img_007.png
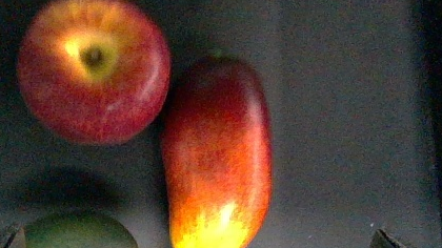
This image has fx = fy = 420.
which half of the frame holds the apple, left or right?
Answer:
left
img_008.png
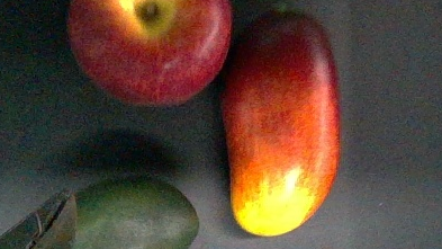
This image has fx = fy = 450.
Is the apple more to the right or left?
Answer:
left
